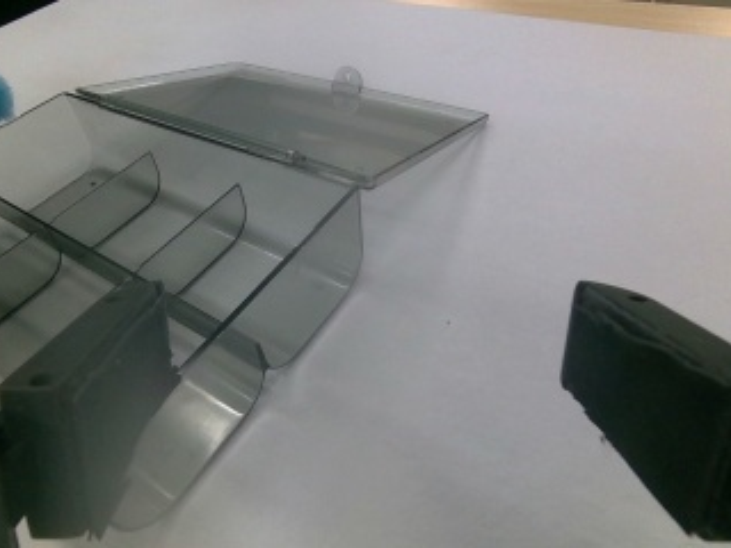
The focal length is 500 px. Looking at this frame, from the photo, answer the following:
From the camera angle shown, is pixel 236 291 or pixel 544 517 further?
pixel 236 291

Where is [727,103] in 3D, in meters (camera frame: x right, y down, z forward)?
(0.182, -0.086, 0.266)

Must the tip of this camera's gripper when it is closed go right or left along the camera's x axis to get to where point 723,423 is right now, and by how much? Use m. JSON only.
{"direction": "right", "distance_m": 0.045}

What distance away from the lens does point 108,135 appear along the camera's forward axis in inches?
9.48

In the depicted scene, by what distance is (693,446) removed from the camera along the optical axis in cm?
6.9

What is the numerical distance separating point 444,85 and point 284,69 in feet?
0.362

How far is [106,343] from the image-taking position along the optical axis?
0.224 ft

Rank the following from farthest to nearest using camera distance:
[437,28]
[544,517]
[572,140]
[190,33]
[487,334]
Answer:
1. [190,33]
2. [437,28]
3. [572,140]
4. [487,334]
5. [544,517]

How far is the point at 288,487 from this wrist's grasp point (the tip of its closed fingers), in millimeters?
69

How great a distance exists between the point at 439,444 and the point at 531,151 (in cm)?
16.0

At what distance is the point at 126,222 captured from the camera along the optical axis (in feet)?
0.765

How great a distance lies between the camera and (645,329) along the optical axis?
0.077m

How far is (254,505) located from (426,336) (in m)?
0.080

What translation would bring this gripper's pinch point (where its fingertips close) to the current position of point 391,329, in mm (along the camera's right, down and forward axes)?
(10, 14, 70)

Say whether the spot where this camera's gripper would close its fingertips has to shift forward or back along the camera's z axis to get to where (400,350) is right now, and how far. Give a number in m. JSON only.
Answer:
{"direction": "forward", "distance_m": 0.064}

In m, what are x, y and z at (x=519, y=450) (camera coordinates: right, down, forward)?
(0.045, 0.052, 0.151)

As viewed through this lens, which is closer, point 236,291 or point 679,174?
point 236,291

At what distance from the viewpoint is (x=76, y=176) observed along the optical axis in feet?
0.862

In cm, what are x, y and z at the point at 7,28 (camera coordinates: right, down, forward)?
(-34.4, -23.7, 44.6)

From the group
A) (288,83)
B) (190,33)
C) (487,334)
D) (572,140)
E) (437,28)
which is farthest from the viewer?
(190,33)

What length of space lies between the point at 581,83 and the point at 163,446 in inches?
11.14

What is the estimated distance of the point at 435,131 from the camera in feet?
0.882

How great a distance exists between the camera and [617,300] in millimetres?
85

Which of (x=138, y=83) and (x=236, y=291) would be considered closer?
(x=236, y=291)

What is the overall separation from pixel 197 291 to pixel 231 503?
88 millimetres

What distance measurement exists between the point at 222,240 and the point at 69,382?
0.536 feet

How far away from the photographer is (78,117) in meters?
0.244
